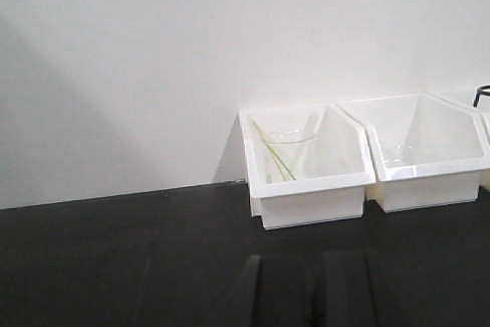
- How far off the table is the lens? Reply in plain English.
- It's 27.0 centimeters up.
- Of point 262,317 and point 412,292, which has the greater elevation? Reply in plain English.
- Point 262,317 is higher.
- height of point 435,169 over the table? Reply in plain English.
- It's 6.0 centimeters up.
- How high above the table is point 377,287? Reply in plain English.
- Its height is 21.6 centimeters.
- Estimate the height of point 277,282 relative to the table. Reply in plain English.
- It's 21.6 centimeters up.
